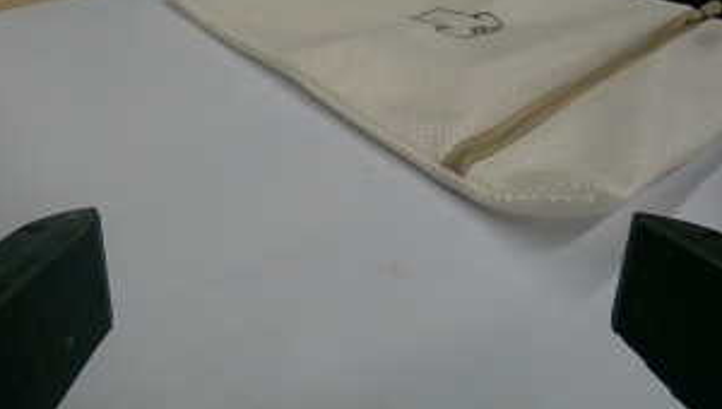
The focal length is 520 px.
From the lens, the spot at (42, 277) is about 6.7 centimeters away.
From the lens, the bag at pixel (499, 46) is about 38.0 centimeters away.
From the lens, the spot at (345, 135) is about 30.0 centimeters away.
